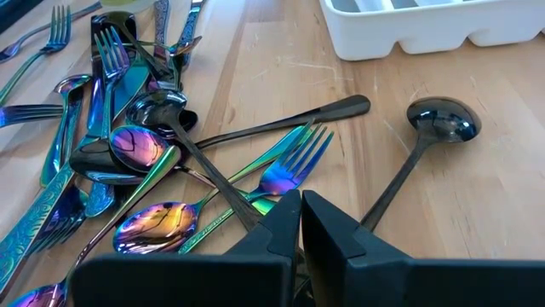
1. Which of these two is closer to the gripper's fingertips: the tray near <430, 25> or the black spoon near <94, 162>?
black spoon
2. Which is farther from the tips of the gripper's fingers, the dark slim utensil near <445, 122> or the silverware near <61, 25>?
silverware
